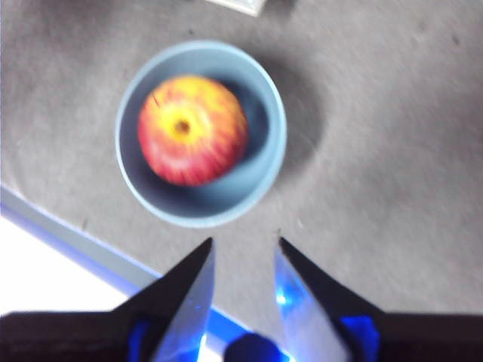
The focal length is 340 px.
Which is physically smaller: the apple, or the blue bowl at 208,205? -> The apple
Direction in the image for moving the apple to the blue bowl at 208,205? Answer up or down. -> Down
